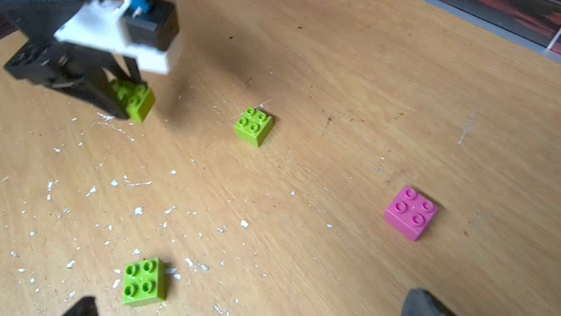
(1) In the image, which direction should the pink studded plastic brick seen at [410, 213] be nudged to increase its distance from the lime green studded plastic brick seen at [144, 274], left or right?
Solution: right
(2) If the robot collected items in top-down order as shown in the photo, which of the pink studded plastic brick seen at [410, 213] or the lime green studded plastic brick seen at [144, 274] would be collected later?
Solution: the lime green studded plastic brick
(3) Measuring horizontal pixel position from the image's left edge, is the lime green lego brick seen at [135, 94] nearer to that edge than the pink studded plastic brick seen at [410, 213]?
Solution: yes
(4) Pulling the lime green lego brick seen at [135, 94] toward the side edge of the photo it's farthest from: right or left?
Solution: right
